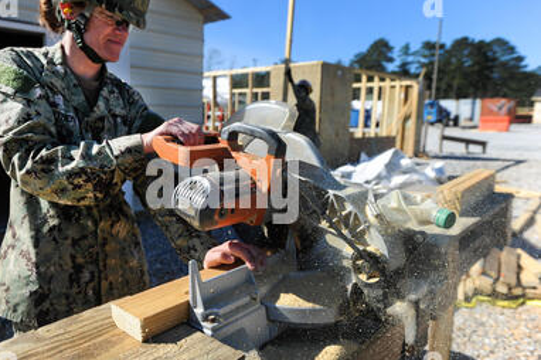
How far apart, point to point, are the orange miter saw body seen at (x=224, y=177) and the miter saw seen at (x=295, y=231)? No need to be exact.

I get 32 centimetres.

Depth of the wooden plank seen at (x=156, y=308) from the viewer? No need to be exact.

Its depth is about 98 centimetres.

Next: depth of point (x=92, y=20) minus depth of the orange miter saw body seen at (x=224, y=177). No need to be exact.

About 30 centimetres.

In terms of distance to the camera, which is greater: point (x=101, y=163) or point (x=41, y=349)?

Looks like point (x=101, y=163).

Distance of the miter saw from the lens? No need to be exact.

The depth is 125 centimetres.

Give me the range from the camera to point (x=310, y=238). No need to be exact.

Roughly 126 centimetres.

